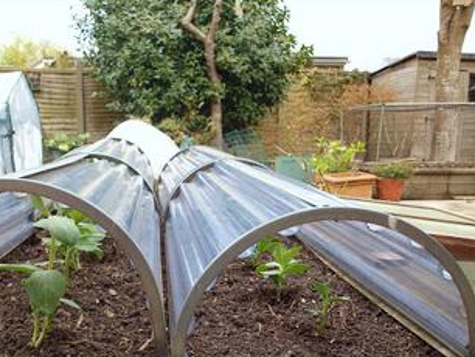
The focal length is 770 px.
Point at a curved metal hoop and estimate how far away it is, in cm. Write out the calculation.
Position in the image: (308, 219)
Edge pixels: (196, 281), (457, 263)
Size in pixels = √((457 − 196)² + (281 − 263)²) = 262 px
Real size ≈ 39.5 cm
Distance = focal length × real size / size in pixels = 770 × 39.5 / 262 = 116.1 cm
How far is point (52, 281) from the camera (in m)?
1.287
